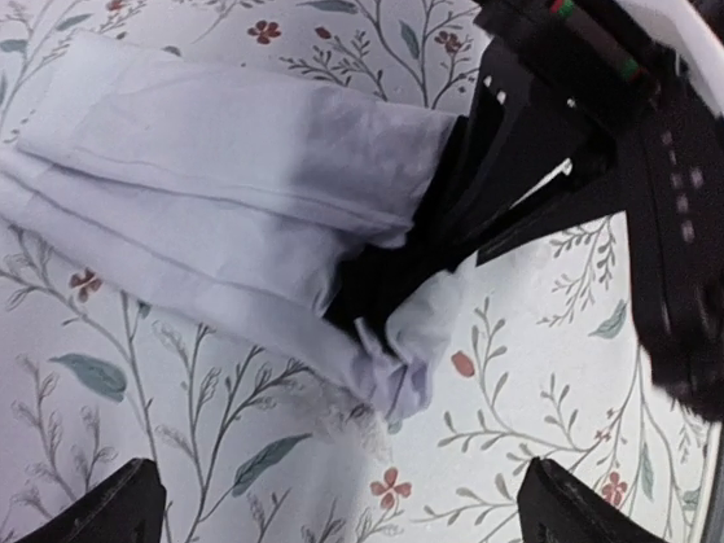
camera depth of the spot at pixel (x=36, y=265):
14.7 centimeters.
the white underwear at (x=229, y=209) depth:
15.4 centimeters.
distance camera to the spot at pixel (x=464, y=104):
19.9 centimeters.
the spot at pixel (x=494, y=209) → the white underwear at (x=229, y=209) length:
9.1 centimeters.
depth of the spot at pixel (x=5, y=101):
16.3 centimeters.
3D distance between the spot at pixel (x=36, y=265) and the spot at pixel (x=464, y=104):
20.5 centimeters.
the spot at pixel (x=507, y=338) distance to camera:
17.0 centimeters.
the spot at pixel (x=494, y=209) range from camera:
13.3 centimeters.
